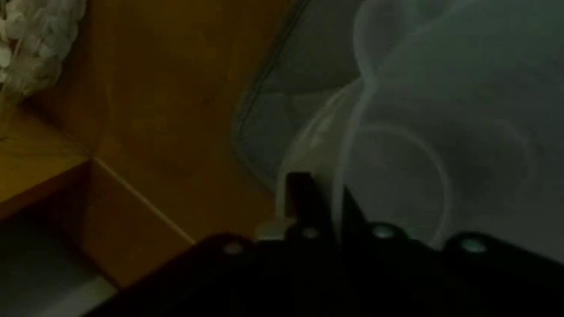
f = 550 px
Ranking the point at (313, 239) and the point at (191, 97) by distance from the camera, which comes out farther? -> The more distant is the point at (191, 97).
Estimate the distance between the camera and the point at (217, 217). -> Maybe 15.0 inches.
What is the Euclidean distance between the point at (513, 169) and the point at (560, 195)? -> Straight line: 0.7 inches.
